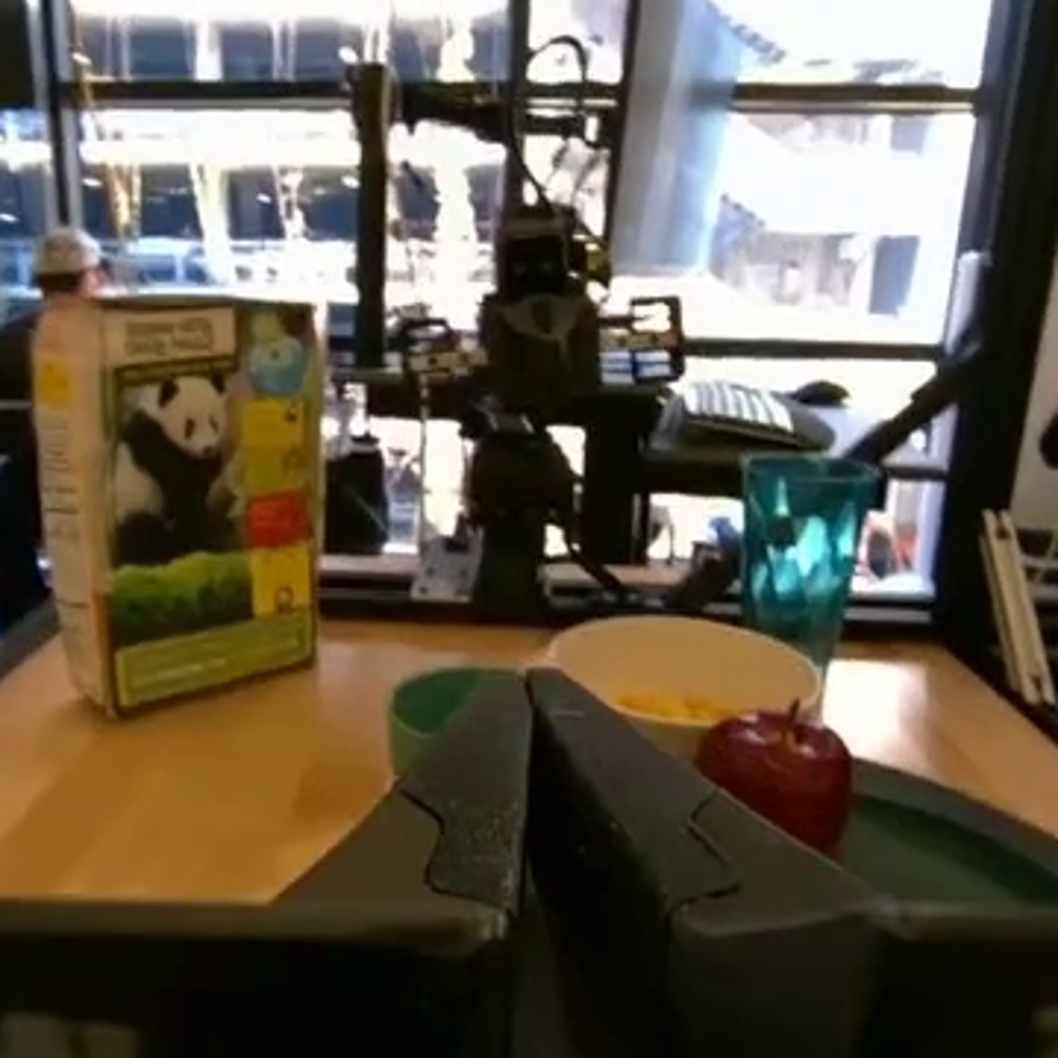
Q1. How broad is the box, in inches?
A1. 7.5 inches.

Q2. closest to cam between the box and the small green cup?
A2. The small green cup.

Q3. how far the small green cup at <424, 700> from the box at <174, 377>
Answer in inches.
A3. 11.2 inches.

